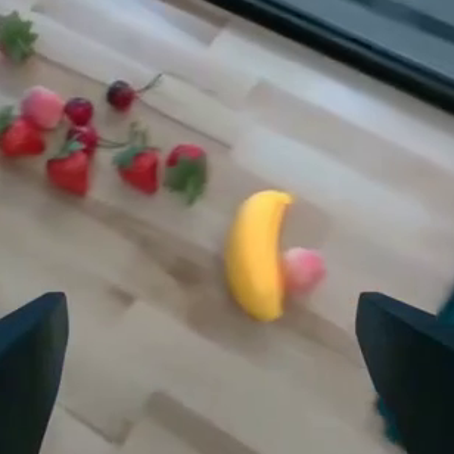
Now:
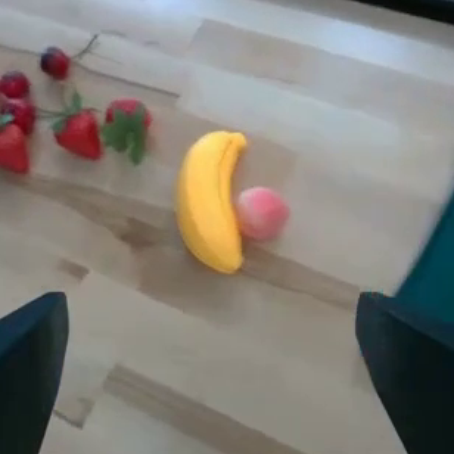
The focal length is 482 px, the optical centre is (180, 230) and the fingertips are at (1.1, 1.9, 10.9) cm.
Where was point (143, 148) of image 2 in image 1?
[199, 193]
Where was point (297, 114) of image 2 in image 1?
[336, 183]
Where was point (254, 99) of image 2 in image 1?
[299, 163]
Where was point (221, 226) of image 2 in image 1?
[269, 278]
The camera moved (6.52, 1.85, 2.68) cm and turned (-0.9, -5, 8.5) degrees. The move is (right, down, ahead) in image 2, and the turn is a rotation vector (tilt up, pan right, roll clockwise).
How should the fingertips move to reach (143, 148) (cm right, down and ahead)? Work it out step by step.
In image 1: (199, 193)
Lens distortion: small
Without the rotation = (199, 193) rotated by (0.9, 5, -8.5) degrees = (235, 180)
Parallax in x = 235 - 143 = 92 px
Pixels from centre = 235 - 180 = 55 px
Depth = (focal length * move right - pixels from centre * move ahead) / parallax = (482 * 6.52 - 55 * 2.68) / 92 = (3142.64 - 147.4) / 92 = 2995.24 / 92 = 32.6 cm
Right of the camera = (x - centre x) * depth / focal length = (143 - 180) * 32.6 / 482 = -2.5 cm
Down from the camera = (y - centre y) * depth / focal length = (148 - 230) * 32.6 / 482 = -5.5 cm
Offset = (right, down, depth) - fingertips = (-2.5, -5.5, 32.6) - (1.1, 1.9, 10.9) = (-3.6, -7.4, 21.7) cm
Would closing now pinch that exact spot? no
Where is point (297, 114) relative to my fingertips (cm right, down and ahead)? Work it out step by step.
In image 1: (336, 183)
Lens distortion: small
Without the rotation = (336, 183) rotated by (0.9, 5, -8.5) degrees = (374, 147)
Parallax in x = 374 - 297 = 77 px
Pixels from centre = 374 - 180 = 194 px
Depth = (focal length * move right - pixels from centre * move ahead) / parallax = (482 * 6.52 - 194 * 2.68) / 77 = (3142.64 - 519.92) / 77 = 2622.72 / 77 = 34.1 cm
Right of the camera = (x - centre x) * depth / focal length = (297 - 180) * 34.1 / 482 = 8.3 cm
Down from the camera = (y - centre y) * depth / focal length = (114 - 230) * 34.1 / 482 = -8.2 cm
Offset = (right, down, depth) - fingertips = (8.3, -8.2, 34.1) - (1.1, 1.9, 10.9) = (7.2, -10.1, 23.2) cm
Would closing now pinch that exact spot? no
